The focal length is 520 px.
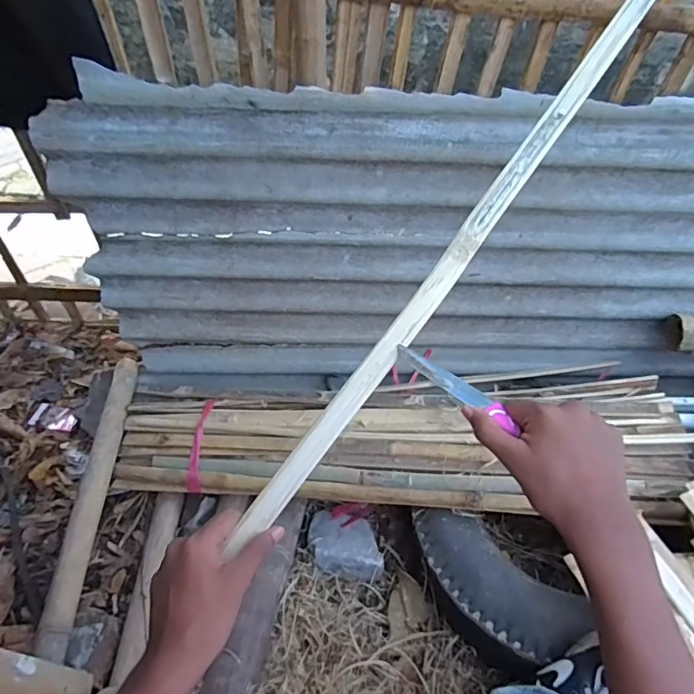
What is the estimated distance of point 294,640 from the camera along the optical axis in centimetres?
84.3

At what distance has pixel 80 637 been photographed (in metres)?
0.793

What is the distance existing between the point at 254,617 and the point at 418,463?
354 millimetres

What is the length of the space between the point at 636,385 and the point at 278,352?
674 millimetres

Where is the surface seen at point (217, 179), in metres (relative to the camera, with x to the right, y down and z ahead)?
(-0.215, -0.276, 0.849)

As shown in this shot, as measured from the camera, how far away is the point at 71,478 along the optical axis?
3.448 feet

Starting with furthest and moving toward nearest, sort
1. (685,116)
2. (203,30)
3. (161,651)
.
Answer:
(203,30)
(685,116)
(161,651)

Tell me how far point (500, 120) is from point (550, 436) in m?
0.580

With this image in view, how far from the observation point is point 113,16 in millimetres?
856

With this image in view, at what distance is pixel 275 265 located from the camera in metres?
0.942

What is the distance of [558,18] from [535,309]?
0.492m

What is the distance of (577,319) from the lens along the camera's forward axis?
102.1 centimetres

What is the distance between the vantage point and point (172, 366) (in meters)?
1.073

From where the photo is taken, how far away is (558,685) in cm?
67.2

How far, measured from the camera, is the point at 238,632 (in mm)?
796

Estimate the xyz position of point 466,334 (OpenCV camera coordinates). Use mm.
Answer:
(238, -25, 1046)

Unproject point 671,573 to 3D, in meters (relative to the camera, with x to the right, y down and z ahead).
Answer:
(0.411, 0.287, 0.669)

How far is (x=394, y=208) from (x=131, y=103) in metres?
0.448

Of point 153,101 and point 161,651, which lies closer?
point 161,651

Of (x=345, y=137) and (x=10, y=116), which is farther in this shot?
(x=10, y=116)

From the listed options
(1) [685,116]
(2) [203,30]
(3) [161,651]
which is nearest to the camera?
(3) [161,651]

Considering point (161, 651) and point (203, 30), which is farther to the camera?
point (203, 30)

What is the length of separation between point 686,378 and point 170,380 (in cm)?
106.6
